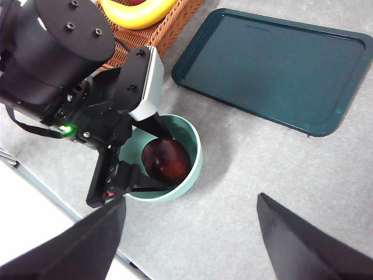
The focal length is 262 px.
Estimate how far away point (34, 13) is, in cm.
15.6
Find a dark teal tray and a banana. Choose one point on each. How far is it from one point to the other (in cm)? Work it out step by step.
Dark teal tray: pixel (279, 70), depth ≈ 38.2 cm
Banana: pixel (136, 11), depth ≈ 47.0 cm
Offset in the image plane ≈ 25.8 cm
Depth offset = 47.0 - 38.2 = 8.8 cm
Distance = √(offset in the image plane² + depth offset²) = √(25.8² + 8.8²) = 27.3 cm
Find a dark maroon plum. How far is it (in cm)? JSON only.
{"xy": [166, 160], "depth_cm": 31.2}
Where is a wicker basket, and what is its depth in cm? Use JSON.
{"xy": [175, 24], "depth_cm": 45.0}
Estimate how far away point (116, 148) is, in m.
0.28
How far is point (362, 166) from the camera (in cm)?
30.1
